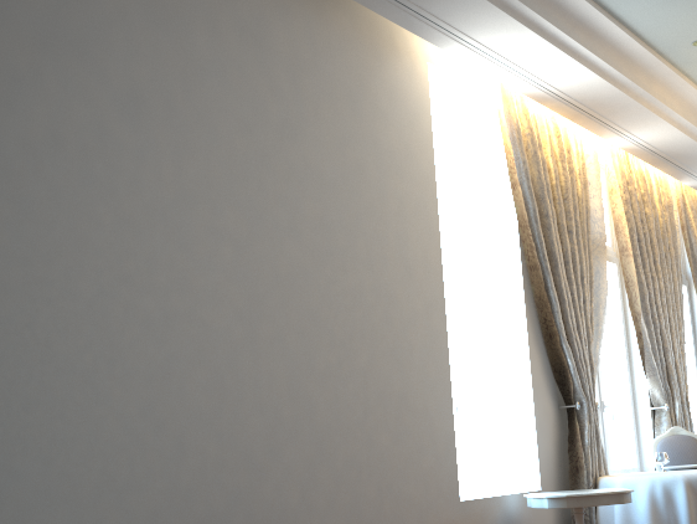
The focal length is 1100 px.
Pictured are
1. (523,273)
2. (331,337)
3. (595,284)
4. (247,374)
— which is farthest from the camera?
(595,284)

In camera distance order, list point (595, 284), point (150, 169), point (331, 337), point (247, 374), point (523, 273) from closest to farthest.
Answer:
point (150, 169) → point (247, 374) → point (331, 337) → point (523, 273) → point (595, 284)

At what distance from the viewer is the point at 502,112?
9222 millimetres

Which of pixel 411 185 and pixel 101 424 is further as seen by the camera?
pixel 411 185

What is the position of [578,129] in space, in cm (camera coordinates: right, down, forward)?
(224, -129, 1066)

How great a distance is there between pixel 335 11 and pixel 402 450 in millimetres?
2971

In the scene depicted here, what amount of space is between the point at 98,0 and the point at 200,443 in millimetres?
2312

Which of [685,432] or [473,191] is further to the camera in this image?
[685,432]

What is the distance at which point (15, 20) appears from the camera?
5.10 metres

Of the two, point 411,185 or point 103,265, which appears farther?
point 411,185

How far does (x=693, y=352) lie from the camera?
13.5m

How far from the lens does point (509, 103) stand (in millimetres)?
9381

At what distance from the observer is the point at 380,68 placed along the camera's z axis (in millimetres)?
7803

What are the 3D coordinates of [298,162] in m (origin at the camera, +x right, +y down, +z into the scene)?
(-0.31, -0.62, 6.80)

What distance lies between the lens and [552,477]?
9164mm

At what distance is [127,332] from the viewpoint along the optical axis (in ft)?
17.7

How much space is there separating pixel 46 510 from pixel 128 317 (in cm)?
103

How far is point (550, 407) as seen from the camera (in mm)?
9333

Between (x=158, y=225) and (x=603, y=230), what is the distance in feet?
19.7

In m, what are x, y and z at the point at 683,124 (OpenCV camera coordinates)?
(3.28, -1.34, 10.66)

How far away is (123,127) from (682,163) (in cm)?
796

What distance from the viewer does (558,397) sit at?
9513 millimetres

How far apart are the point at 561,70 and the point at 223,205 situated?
3753mm
